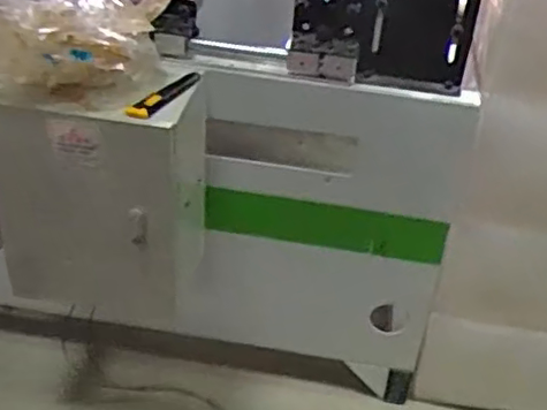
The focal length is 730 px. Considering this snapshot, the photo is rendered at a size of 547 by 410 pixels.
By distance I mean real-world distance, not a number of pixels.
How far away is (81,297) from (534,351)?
88.6 centimetres

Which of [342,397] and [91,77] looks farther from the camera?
[342,397]

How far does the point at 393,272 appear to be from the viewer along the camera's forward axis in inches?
54.79

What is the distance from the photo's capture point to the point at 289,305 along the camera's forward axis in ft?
4.804

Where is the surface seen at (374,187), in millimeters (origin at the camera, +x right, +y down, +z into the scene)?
(180, -32, 1296)

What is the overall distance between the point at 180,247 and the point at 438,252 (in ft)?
1.586

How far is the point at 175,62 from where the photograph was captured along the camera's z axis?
120.3 centimetres

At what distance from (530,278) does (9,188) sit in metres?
0.937

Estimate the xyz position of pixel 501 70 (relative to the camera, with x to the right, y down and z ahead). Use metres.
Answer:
(0.398, -0.234, 1.266)

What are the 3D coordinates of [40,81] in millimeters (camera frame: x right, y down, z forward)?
(-324, -173, 1038)

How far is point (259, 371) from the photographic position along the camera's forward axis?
5.338 feet

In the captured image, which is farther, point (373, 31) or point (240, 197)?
point (240, 197)

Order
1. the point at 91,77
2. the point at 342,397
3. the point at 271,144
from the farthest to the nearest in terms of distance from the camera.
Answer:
the point at 342,397 → the point at 271,144 → the point at 91,77

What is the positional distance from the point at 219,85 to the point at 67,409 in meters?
0.739

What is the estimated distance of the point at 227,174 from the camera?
4.354 feet

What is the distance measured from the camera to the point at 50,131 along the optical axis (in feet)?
3.576

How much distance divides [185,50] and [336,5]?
254mm

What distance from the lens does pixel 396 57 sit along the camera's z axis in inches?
46.21

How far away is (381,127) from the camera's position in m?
1.220

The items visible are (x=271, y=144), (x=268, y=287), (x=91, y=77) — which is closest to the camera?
(x=91, y=77)

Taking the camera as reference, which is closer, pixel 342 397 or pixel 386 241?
pixel 386 241

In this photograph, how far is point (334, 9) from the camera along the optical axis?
117.0 cm

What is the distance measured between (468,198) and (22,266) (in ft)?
2.537
